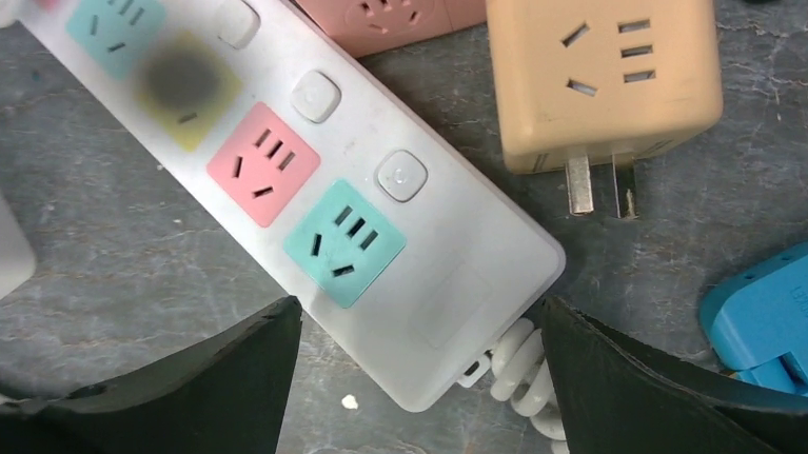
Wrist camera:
- After a quarter turn to the left, which edge would the blue plastic plug be closer to, the bottom or top?
- top
- One person says the blue plastic plug is left of the tan cube adapter in the camera view; another says right. Which word did the correct person use: right or left?
- right
- Which side edge of the image is the tan cube adapter not close to, left or right?
- left
